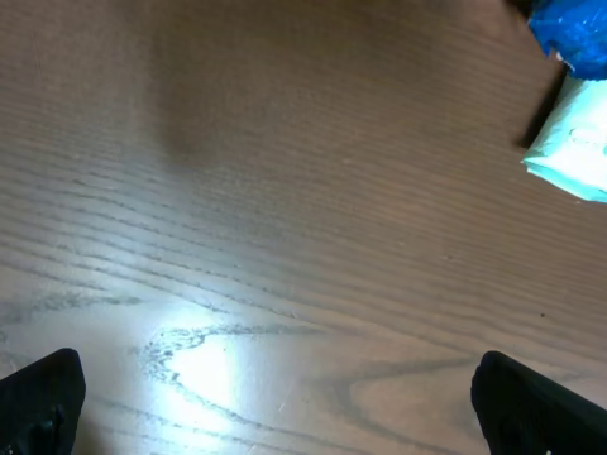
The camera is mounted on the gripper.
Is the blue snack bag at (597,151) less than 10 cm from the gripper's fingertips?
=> No.
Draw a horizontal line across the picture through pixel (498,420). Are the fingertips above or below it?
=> Above.
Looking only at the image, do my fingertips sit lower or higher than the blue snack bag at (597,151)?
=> Lower.
